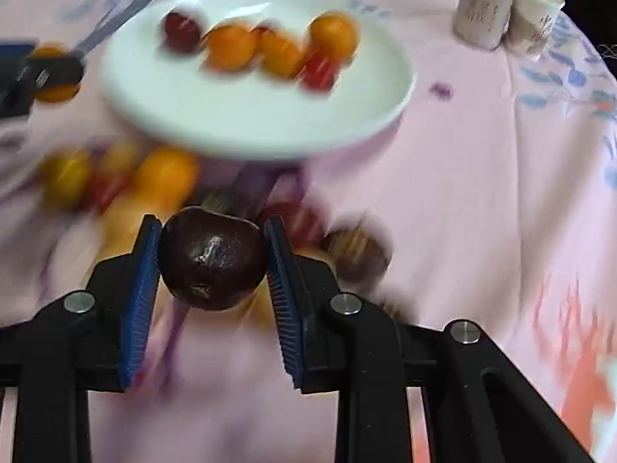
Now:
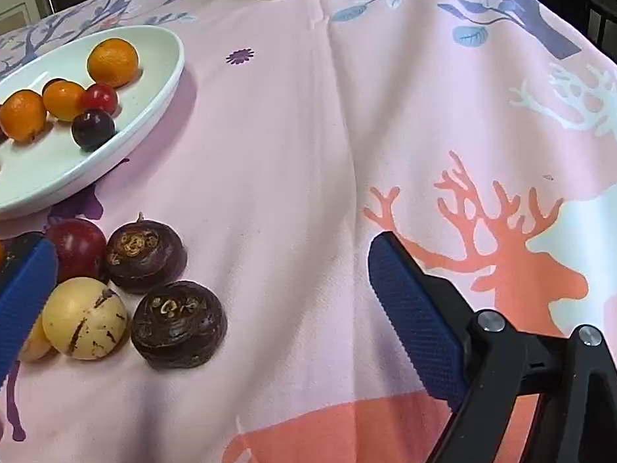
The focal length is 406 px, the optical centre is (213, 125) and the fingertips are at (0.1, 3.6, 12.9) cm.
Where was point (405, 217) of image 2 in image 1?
[544, 307]
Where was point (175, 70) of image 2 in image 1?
[410, 88]
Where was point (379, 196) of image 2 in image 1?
[538, 284]
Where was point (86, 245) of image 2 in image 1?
[309, 231]
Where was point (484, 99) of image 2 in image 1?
[608, 239]
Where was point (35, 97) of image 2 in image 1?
[246, 36]
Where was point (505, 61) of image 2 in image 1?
out of view
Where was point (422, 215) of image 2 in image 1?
[550, 310]
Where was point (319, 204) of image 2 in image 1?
[492, 265]
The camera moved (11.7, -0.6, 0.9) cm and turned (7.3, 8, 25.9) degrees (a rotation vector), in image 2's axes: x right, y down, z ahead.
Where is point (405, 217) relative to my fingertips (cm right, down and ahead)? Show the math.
In image 1: (544, 307)
Lens distortion: too large to triangulate
Depth by eye ≈ 16.8 cm
Right of the camera ≈ 8.8 cm
Down from the camera ≈ 4.2 cm
From the fingertips = (right, down, depth) - fingertips = (8.8, 4.2, 16.8) - (0.1, 3.6, 12.9) = (8.7, 0.6, 3.9) cm
Between the fingers? no
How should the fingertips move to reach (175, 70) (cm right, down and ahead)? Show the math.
In image 1: (410, 88)
Lens distortion: too large to triangulate
Depth by eye ≈ 28.9 cm
Right of the camera = (x - centre x) · depth / focal length = (175 - 213) · 28.9 / 406 = -2.7 cm
Down from the camera = (y - centre y) · depth / focal length = (70 - 125) · 28.9 / 406 = -3.9 cm
From the fingertips = (right, down, depth) - fingertips = (-2.7, -3.9, 28.9) - (0.1, 3.6, 12.9) = (-2.8, -7.5, 16.0) cm
Between the fingers? no
